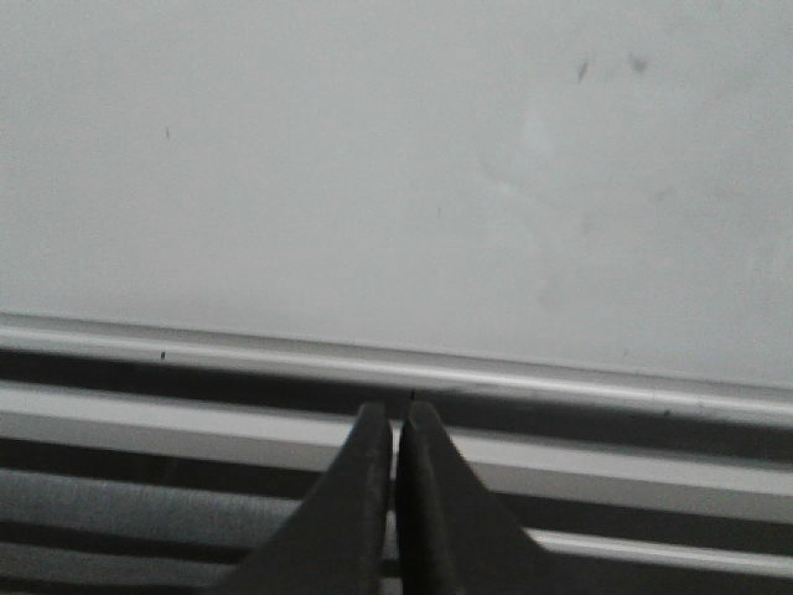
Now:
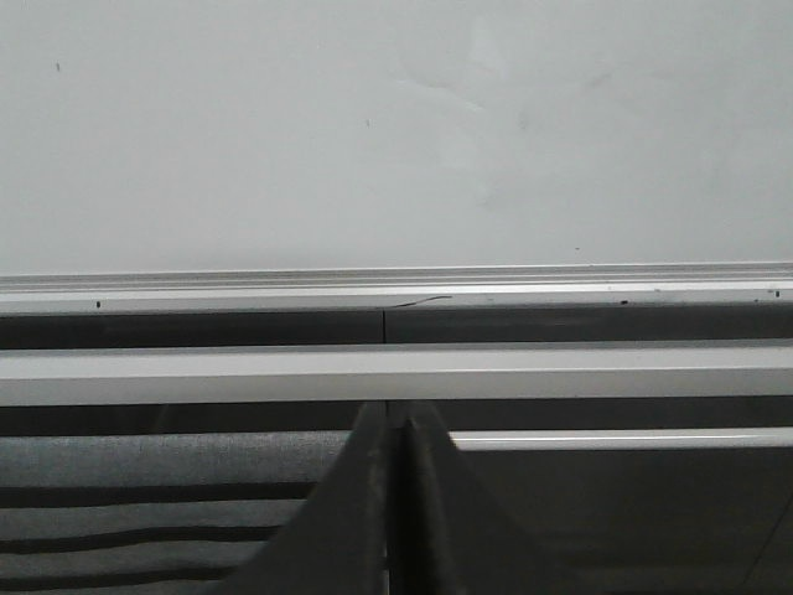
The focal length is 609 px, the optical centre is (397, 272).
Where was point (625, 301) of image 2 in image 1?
[666, 412]
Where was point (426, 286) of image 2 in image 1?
[473, 373]
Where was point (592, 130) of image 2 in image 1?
[651, 245]
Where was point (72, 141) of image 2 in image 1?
[163, 206]
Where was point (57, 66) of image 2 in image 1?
[162, 139]
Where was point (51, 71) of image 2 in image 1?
[156, 143]
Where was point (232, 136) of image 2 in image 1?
[309, 216]
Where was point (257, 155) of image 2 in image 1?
[329, 234]
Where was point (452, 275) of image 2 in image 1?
[500, 365]
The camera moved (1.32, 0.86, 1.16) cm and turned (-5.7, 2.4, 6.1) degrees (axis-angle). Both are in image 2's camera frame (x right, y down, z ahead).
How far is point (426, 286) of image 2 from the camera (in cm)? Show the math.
Same point in image 1: (473, 373)
Lens distortion: small
With the camera's turn undone = (473, 373) rotated by (5.7, -2.4, -6.1) degrees = (453, 304)
Shift in x = 453 - 426 = 27 px
Pixels from centre = 453 - 397 = 56 px
Depth = (focal length * move right - pixels from centre * move ahead) / shift = (609 * 1.32 - 56 * 1.16) / 27 = (803.88 - 64.96) / 27 = 738.92 / 27 = 27.4 cm
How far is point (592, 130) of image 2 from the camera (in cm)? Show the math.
Same point in image 1: (651, 245)
Lens distortion: small
With the camera's turn undone = (651, 245) rotated by (5.7, -2.4, -6.1) degrees = (617, 159)
Shift in y = 159 - 130 = 29 px
Pixels from centre = 159 - 272 = -113 px
Depth = (focal length * move down - pixels from centre * move ahead) / shift = (609 * 0.86 - (-113) * 1.16) / 29 = (523.74 - (-131.08)) / 29 = 654.82 / 29 = 22.6 cm
